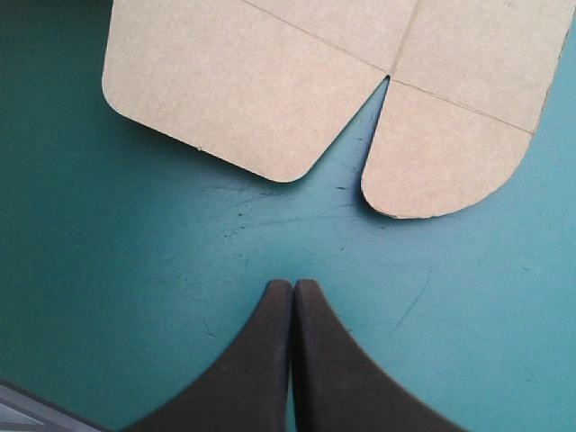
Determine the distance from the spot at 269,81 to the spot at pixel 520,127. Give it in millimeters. approximately 168 millimetres
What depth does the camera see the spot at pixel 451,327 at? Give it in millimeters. approximately 276 millimetres
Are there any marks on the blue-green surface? Yes, it has faint dark scuffs and scratches.
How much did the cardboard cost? Can't tell from a photo.
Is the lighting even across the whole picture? No, the left side is noticeably darker than the right.
